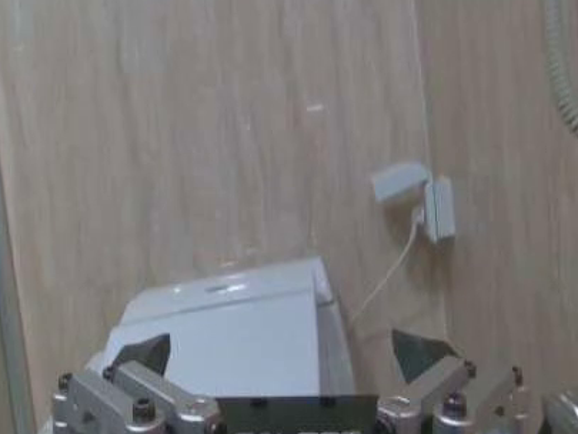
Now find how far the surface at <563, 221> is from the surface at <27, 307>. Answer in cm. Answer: 118.9 centimetres
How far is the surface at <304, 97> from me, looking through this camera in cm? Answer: 111.1 centimetres
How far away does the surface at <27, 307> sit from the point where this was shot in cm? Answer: 116.0 centimetres
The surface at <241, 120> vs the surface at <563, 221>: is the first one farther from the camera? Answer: yes
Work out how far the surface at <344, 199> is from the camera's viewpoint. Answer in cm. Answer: 111.2 centimetres
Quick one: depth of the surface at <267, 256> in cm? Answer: 112.9 centimetres
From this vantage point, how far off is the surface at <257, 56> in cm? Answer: 111.2 centimetres
